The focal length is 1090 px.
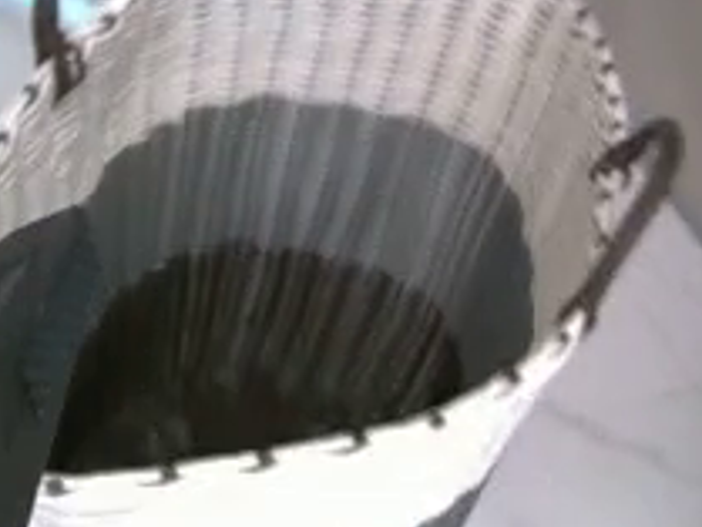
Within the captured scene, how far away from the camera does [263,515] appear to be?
1.635ft

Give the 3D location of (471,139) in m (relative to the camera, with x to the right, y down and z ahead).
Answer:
(0.098, -0.100, 0.869)

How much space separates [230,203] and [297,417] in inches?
8.37

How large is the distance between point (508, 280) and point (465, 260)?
8.2cm

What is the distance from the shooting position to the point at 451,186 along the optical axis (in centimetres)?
90.0

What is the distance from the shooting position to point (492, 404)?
0.49 metres

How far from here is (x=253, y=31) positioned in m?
0.78

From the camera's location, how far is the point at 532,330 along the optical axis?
29.26 inches

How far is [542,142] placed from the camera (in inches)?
31.65

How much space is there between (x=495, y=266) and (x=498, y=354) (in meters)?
0.07

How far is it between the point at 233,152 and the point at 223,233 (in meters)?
0.09

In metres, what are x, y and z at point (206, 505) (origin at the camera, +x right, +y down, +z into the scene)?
(-0.061, 0.104, 0.473)

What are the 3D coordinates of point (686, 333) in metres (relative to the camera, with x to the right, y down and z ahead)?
(0.369, 0.077, 1.174)

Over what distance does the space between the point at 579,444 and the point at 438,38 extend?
45.2 cm

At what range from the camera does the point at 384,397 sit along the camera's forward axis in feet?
3.22

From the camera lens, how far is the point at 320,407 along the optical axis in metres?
0.99

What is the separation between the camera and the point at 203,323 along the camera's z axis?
960mm
